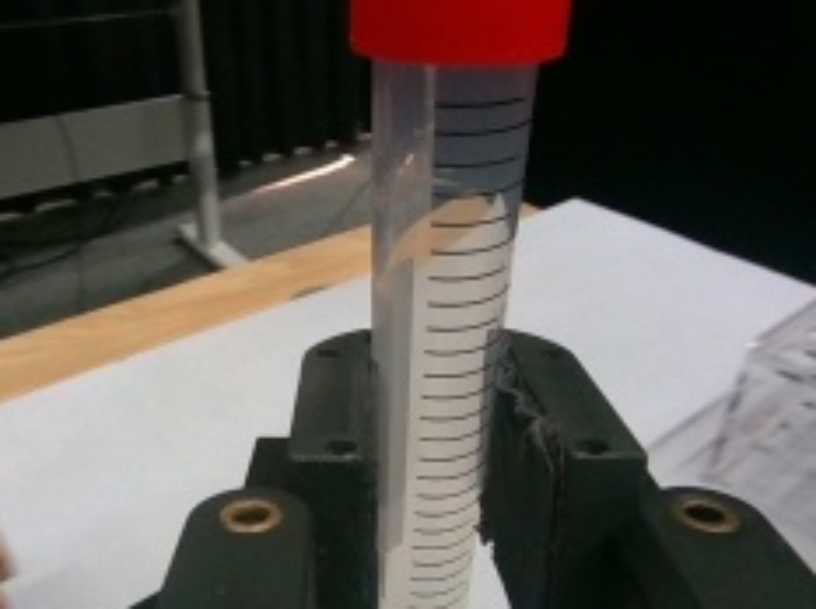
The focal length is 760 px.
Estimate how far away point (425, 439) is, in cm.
8.6
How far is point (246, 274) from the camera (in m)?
0.551
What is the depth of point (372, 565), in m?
0.080
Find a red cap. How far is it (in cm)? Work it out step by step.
Position in the image: (450, 8)
Edge pixels: (351, 8), (569, 8)
Apparent size = 569 - 351 = 218 px
Real size ≈ 1.9 cm
Depth = focal length · real size / apparent size = 760 · 1.9 / 218 = 6.6 cm
